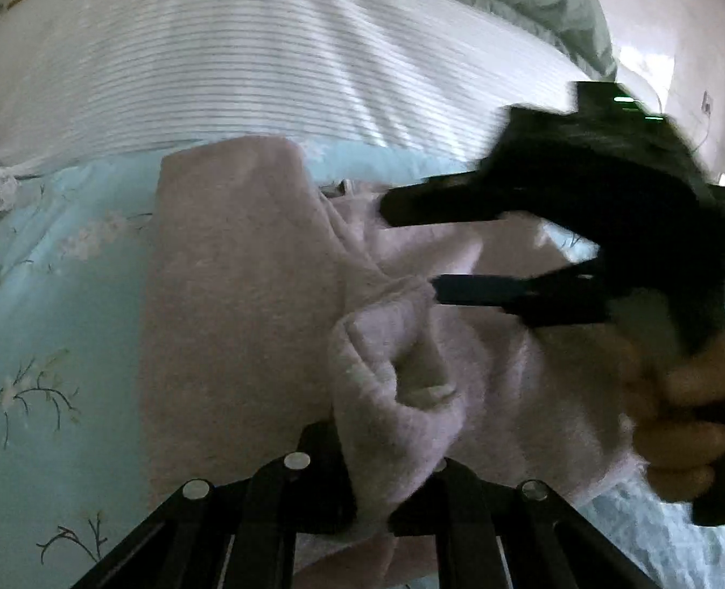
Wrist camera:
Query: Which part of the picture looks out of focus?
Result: The black tool and the hand on the right are blurry.
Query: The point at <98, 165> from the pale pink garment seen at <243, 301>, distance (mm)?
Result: ~346 millimeters
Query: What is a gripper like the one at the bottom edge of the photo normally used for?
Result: Grasping and holding objects
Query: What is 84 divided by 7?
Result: 12
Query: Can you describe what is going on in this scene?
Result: A black gripper is pinching a bunched-up part of a soft, pinkish-grey piece of fabric lying on a pale blue-green floral sheet. A blurry hand holding another black tool with two jaws reaches in from the right. Behind the fabric is a whitish ribbed cloth.
